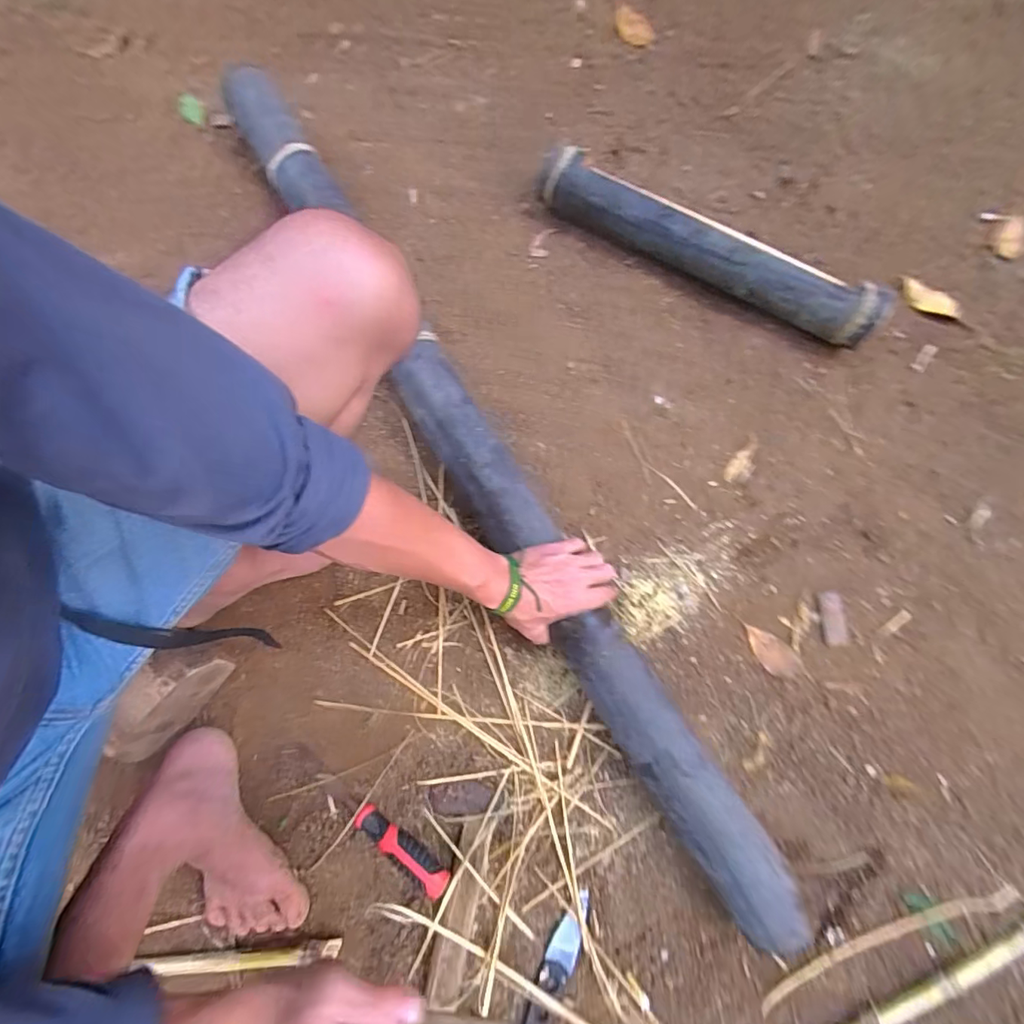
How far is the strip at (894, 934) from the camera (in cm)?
51.7
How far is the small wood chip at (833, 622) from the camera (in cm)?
61.7
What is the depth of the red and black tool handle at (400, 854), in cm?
53.8
